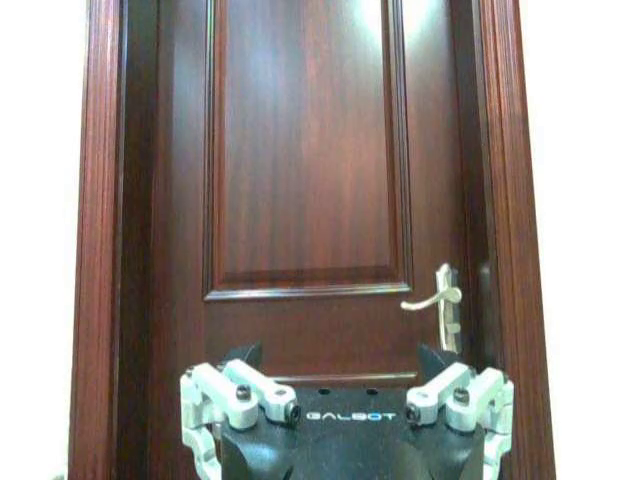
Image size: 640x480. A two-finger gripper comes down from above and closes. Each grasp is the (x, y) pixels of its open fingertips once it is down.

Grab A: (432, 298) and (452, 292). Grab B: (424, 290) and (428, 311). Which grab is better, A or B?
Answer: B

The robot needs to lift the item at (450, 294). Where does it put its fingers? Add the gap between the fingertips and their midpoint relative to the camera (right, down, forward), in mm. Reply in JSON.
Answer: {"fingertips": [[426, 289], [428, 310]], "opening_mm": 31, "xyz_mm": [197, 86, 632]}

